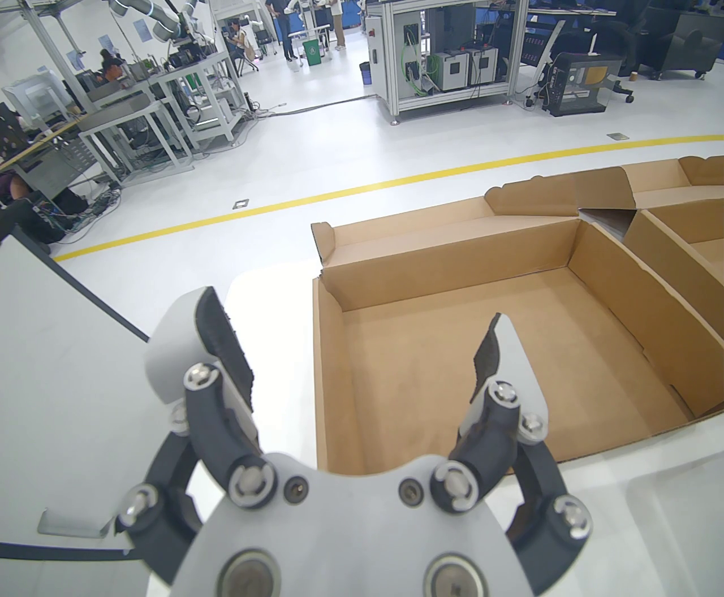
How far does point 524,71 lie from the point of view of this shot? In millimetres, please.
2818 mm

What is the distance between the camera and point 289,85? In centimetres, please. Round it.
454 cm

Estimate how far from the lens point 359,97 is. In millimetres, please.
3468 mm

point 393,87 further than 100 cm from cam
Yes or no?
Yes

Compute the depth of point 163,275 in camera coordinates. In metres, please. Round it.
1.69 m

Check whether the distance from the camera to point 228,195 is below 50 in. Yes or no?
No

